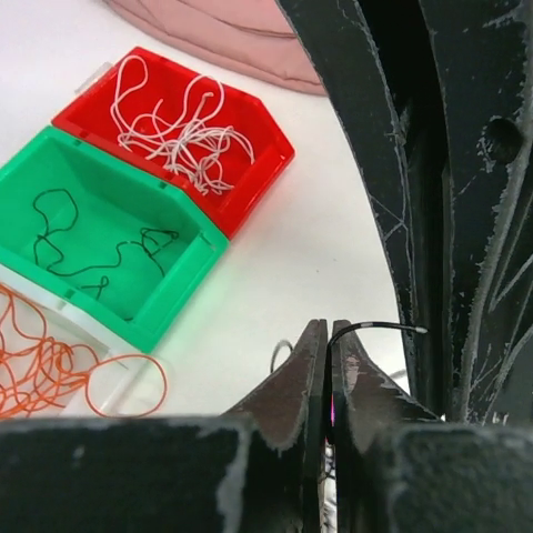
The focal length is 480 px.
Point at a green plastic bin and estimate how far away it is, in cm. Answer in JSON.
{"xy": [71, 217], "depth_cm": 45.8}
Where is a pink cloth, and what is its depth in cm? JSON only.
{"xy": [232, 32], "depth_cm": 57.2}
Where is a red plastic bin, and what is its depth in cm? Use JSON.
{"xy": [84, 119], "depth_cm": 43.2}
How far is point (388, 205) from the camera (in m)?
0.116
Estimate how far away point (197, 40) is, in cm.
56.3
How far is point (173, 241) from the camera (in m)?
0.450
